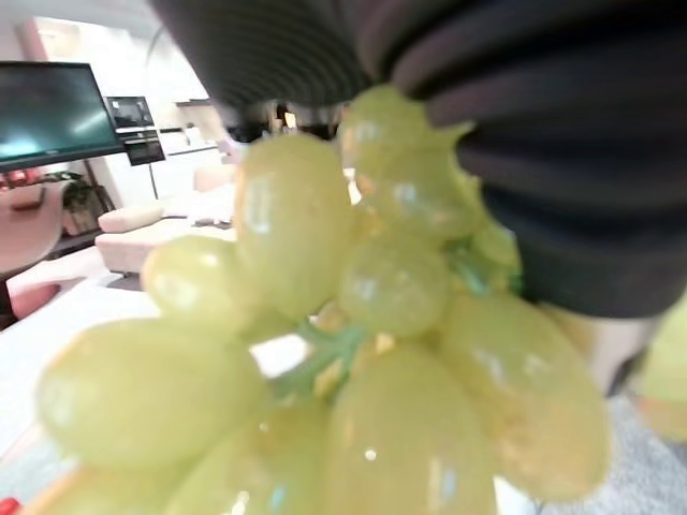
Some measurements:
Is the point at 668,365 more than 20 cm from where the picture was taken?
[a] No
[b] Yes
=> a
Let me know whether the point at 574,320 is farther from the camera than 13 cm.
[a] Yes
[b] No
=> b
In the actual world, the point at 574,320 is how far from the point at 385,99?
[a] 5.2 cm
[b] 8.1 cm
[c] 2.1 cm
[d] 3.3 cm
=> a
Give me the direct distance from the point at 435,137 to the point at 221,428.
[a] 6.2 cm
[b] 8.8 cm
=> a
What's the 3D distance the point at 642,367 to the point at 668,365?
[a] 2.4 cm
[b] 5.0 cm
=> a
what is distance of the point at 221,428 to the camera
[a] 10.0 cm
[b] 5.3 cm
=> b
